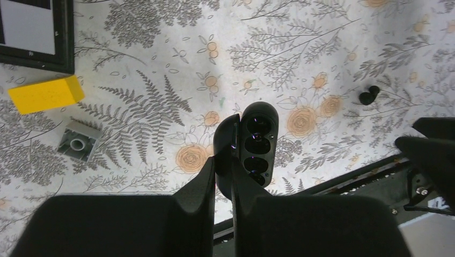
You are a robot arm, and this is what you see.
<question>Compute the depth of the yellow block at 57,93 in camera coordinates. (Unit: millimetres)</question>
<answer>211 mm.</answer>
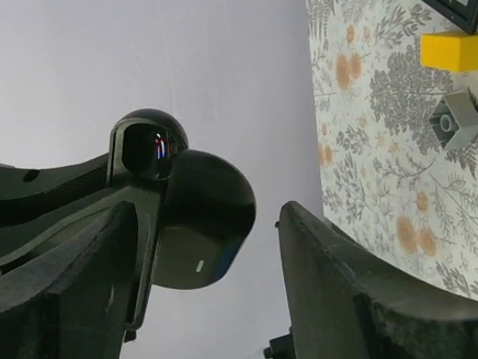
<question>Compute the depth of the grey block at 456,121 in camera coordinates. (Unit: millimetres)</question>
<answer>349 mm.</answer>
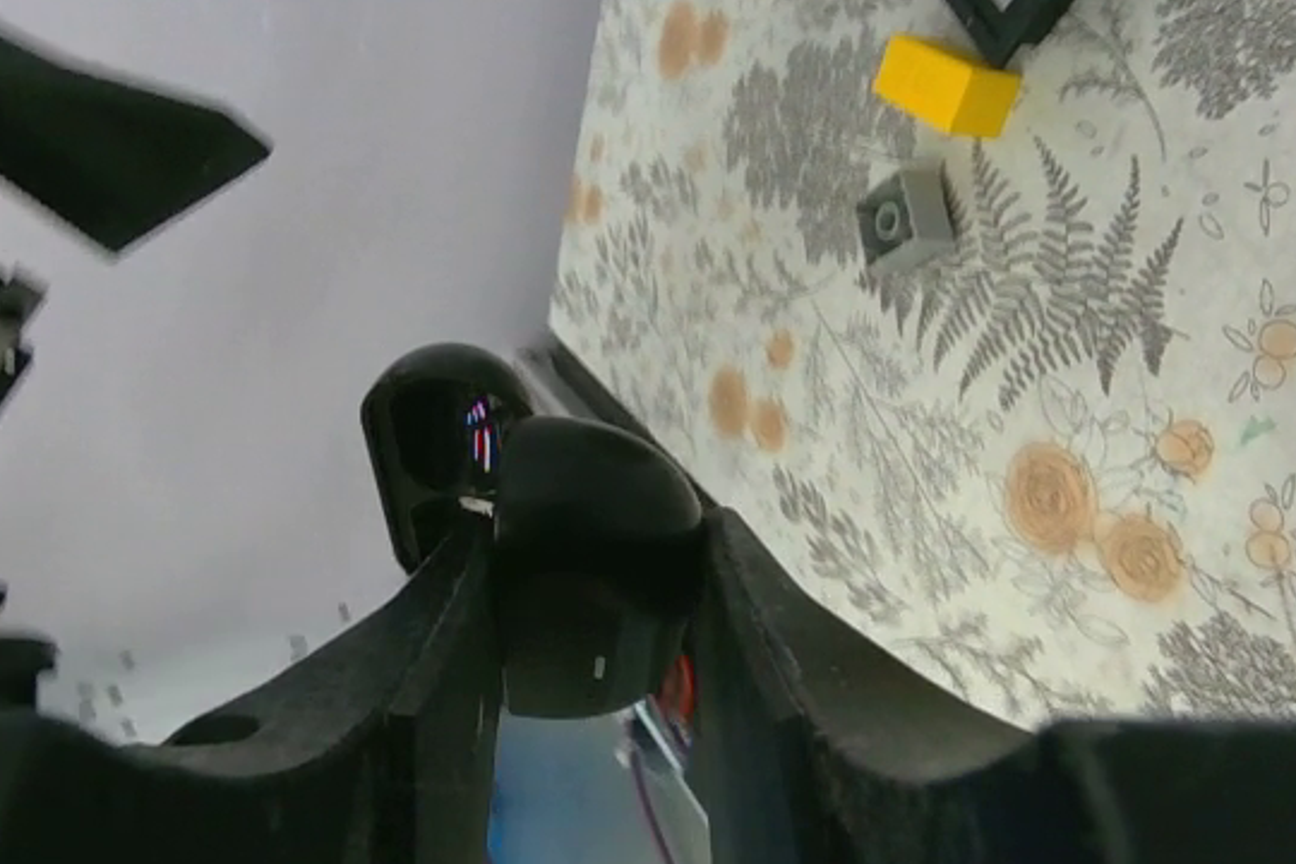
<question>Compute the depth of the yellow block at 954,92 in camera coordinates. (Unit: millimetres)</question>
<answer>377 mm.</answer>
